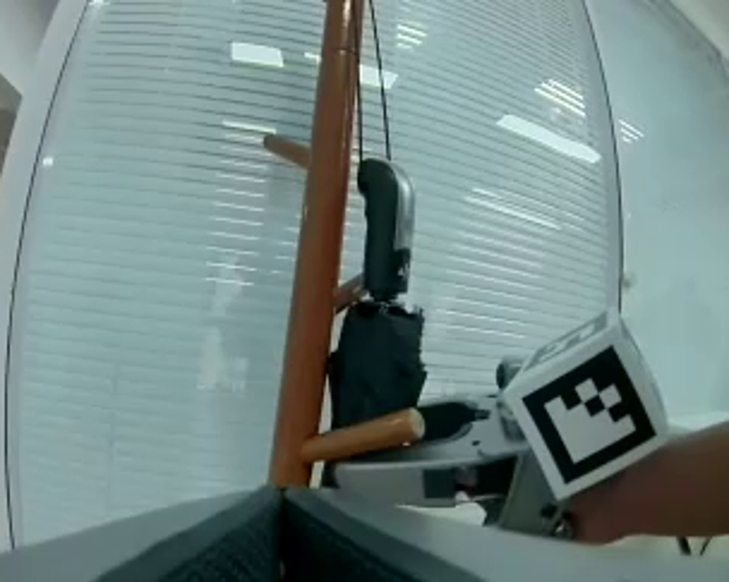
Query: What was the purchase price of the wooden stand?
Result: The photo cannot show that.
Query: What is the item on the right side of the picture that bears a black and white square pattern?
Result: A white cube with a fiducial marker.
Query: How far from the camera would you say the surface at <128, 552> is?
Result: 5 centimeters
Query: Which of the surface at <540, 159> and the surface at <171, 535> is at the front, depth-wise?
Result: the surface at <171, 535>
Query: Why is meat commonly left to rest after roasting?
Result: Resting allows the juices to redistribute, so that less liquid is lost when the meat is carved.
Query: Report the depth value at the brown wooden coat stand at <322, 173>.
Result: 26 centimeters
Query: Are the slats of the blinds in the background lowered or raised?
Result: They are lowered.
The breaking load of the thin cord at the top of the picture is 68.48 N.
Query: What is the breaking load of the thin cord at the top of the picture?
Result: 68.48 N.
